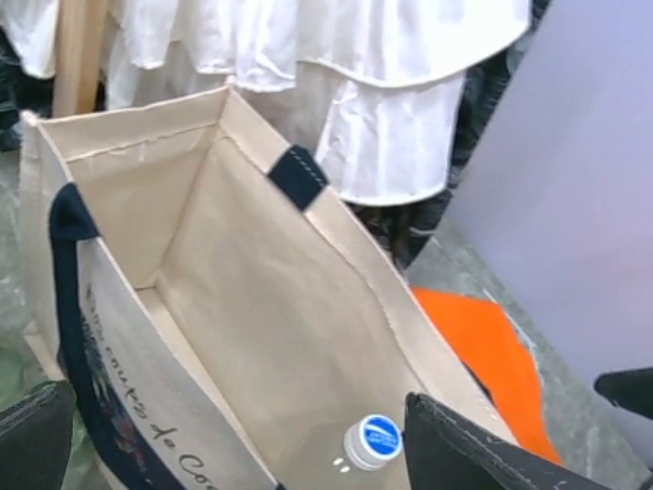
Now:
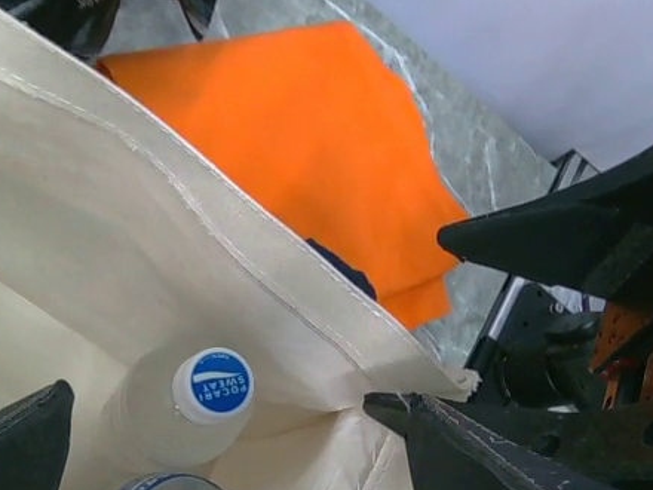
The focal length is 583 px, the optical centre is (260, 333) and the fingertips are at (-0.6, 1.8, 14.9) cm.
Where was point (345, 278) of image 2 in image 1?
[477, 387]
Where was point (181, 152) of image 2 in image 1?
[401, 292]
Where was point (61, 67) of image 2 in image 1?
[354, 233]
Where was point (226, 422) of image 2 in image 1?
[373, 470]
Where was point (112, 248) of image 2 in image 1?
[311, 360]
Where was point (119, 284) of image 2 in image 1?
[301, 390]
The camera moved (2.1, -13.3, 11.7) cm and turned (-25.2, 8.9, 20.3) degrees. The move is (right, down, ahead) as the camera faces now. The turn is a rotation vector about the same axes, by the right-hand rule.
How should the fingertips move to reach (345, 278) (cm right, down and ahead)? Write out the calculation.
Same point in image 1: (477, 387)
Lens distortion: small
Corrected for the turn = (477, 387) rotated by (25.2, -8.9, -20.3) degrees = (351, 62)
Shift in y = 62 - 278 = -216 px
Pixels from centre = 62 - 333 = -271 px
Depth = (focal length × move down - pixels from centre × move ahead) / shift = (583 × (-13.3) - (-271) × 11.7) / (-216) = (-7753.9 - (-3170.7)) / (-216) = -4583.2 / (-216) = 21.2 cm
Right of the camera = (x - centre x) × depth / focal length = (345 - 260) × 21.2 / 583 = 3.1 cm
Down from the camera = (y - centre y) × depth / focal length = (278 - 333) × 21.2 / 583 = -2.0 cm
Offset = (right, down, depth) - fingertips = (3.1, -2.0, 21.2) - (-0.6, 1.8, 14.9) = (3.7, -3.8, 6.3) cm
Is that point where the fingertips would close? no
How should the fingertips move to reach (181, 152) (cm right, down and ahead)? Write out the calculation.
Same point in image 1: (401, 292)
Lens distortion: small
Corrected for the turn = (401, 292) rotated by (25.2, -8.9, -20.3) degrees = (247, -22)
Shift in y = -22 - 152 = -174 px
Pixels from centre = -22 - 333 = -355 px
Depth = (focal length × move down - pixels from centre × move ahead) / shift = (583 × (-13.3) - (-355) × 11.7) / (-174) = (-7753.9 - (-4153.5)) / (-174) = -3600.4 / (-174) = 20.7 cm
Right of the camera = (x - centre x) × depth / focal length = (181 - 260) × 20.7 / 583 = -2.8 cm
Down from the camera = (y - centre y) × depth / focal length = (152 - 333) × 20.7 / 583 = -6.4 cm
Offset = (right, down, depth) - fingertips = (-2.8, -6.4, 20.7) - (-0.6, 1.8, 14.9) = (-2.2, -8.2, 5.8) cm
Is that point where the fingertips would close? no
